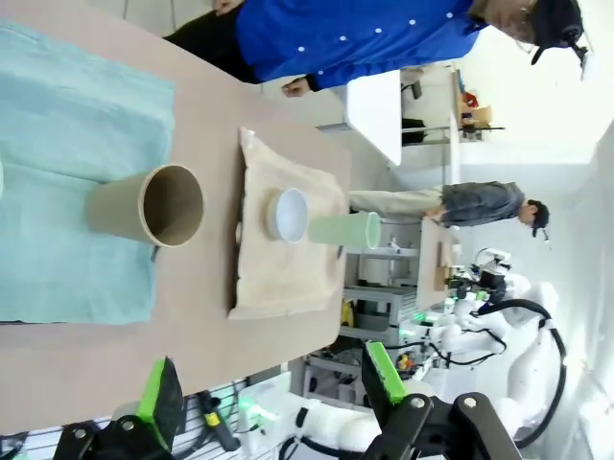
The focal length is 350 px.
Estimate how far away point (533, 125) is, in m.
3.253
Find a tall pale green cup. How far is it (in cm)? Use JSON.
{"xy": [357, 230], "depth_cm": 76.6}
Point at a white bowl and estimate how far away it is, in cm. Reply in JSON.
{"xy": [286, 210], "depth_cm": 72.7}
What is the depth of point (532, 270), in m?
3.904
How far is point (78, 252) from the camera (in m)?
0.390
